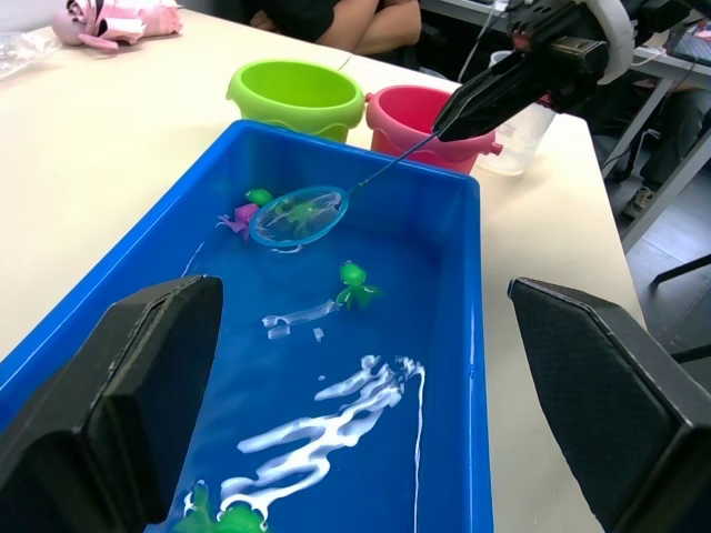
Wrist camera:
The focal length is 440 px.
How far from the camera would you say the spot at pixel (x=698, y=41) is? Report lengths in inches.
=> Estimated at 37.6 inches.
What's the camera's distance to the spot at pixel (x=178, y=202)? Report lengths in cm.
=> About 24.1 centimeters from the camera.
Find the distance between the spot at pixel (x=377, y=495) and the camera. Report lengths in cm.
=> 20.0 centimeters from the camera.
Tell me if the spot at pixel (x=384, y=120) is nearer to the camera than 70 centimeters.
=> Yes.
